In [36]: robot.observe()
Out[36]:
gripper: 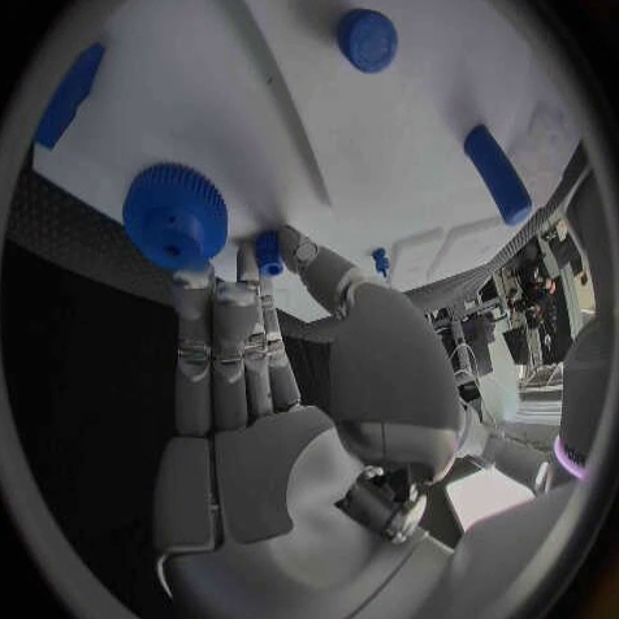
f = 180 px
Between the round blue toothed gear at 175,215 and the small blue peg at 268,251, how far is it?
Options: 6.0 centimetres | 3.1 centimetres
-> 6.0 centimetres
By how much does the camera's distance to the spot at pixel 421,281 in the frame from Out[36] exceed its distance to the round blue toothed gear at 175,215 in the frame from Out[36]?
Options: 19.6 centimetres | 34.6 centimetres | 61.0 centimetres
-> 19.6 centimetres
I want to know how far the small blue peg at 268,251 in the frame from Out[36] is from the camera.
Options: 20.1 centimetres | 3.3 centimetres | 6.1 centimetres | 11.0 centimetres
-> 11.0 centimetres
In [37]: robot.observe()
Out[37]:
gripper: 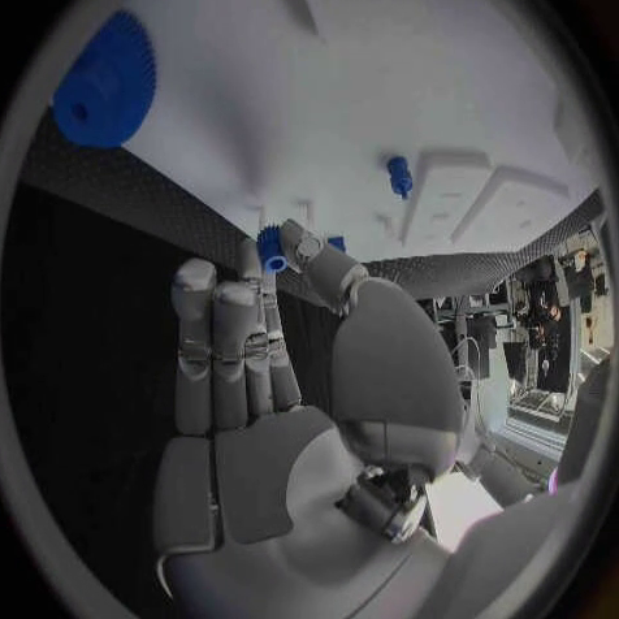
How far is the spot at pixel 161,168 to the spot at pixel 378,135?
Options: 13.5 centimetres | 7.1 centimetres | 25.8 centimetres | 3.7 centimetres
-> 13.5 centimetres
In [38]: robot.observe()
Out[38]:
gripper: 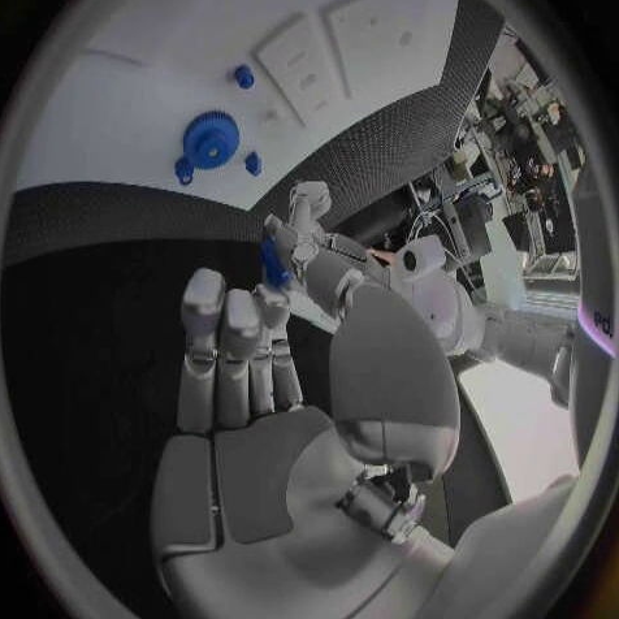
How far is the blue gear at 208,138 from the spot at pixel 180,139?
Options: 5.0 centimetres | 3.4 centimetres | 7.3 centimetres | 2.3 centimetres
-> 3.4 centimetres
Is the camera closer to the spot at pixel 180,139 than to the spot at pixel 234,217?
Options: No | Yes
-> Yes
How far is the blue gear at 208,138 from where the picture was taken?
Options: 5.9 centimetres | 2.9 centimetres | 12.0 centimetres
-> 12.0 centimetres
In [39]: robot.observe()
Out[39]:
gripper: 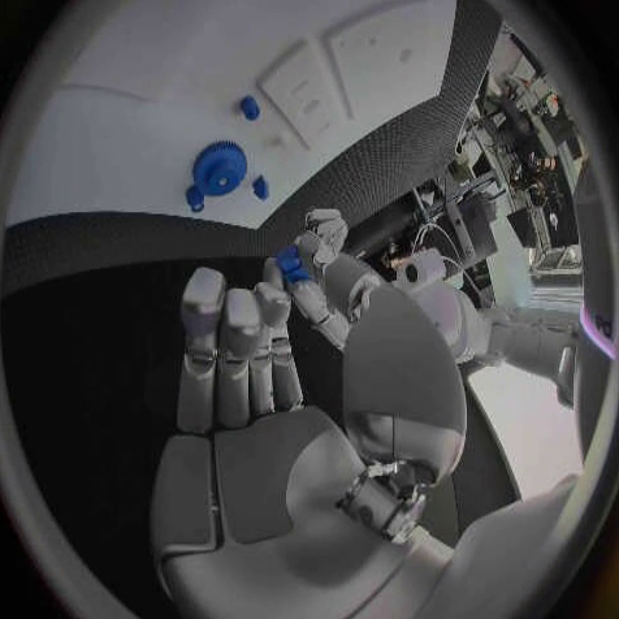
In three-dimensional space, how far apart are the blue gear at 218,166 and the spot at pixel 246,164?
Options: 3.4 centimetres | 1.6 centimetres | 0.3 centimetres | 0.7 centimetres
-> 3.4 centimetres
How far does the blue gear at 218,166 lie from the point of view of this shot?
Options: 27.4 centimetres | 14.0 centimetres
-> 14.0 centimetres
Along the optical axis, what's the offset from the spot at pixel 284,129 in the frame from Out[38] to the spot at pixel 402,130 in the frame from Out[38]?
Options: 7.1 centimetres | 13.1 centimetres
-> 7.1 centimetres
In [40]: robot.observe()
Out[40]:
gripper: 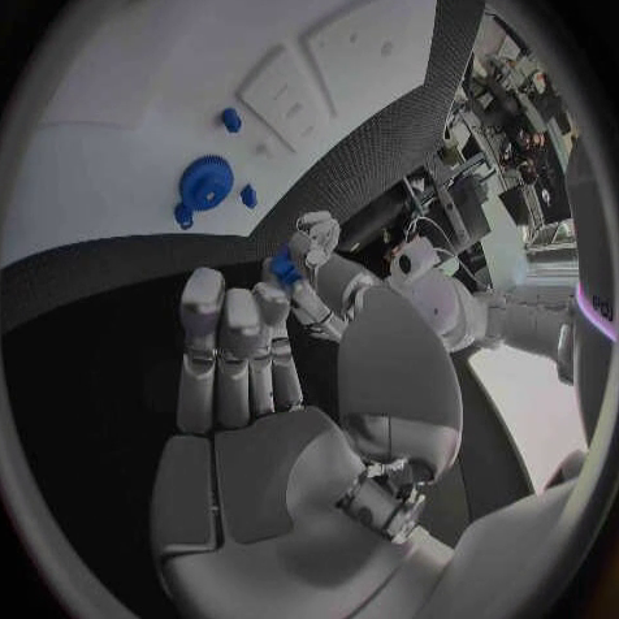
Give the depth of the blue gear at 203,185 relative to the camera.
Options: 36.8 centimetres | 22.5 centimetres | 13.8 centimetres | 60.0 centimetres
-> 13.8 centimetres
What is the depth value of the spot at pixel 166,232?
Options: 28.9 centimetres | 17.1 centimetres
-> 17.1 centimetres
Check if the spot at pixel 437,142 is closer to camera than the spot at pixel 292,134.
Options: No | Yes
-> No
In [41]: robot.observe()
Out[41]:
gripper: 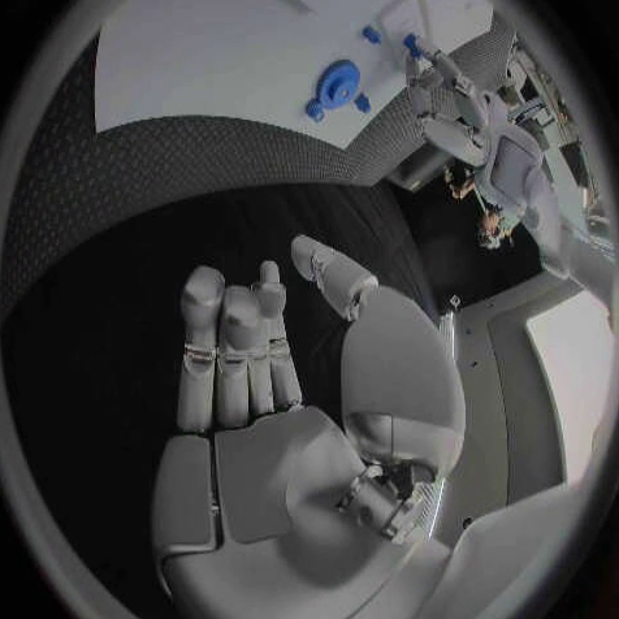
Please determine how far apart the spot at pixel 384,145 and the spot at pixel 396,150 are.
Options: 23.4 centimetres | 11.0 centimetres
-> 11.0 centimetres
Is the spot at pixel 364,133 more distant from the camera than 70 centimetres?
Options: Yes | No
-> No
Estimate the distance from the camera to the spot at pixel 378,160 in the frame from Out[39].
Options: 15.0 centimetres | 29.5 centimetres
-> 29.5 centimetres
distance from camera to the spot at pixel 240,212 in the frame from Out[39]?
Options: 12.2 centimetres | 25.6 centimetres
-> 25.6 centimetres
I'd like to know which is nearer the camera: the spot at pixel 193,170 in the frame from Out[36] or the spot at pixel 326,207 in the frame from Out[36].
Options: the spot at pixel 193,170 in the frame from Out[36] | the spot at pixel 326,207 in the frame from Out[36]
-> the spot at pixel 193,170 in the frame from Out[36]
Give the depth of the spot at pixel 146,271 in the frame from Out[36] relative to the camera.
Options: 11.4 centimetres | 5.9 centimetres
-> 11.4 centimetres
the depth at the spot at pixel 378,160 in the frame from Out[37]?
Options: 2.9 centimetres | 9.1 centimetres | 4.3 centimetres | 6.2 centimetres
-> 9.1 centimetres
